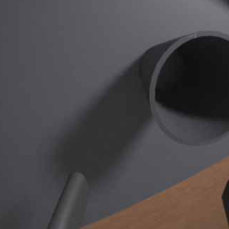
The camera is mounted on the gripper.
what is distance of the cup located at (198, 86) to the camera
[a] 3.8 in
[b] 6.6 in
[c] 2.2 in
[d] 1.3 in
[b]
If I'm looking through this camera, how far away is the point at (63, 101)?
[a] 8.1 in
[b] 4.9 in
[a]
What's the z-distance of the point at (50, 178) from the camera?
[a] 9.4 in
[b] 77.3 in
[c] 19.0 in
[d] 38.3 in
[a]
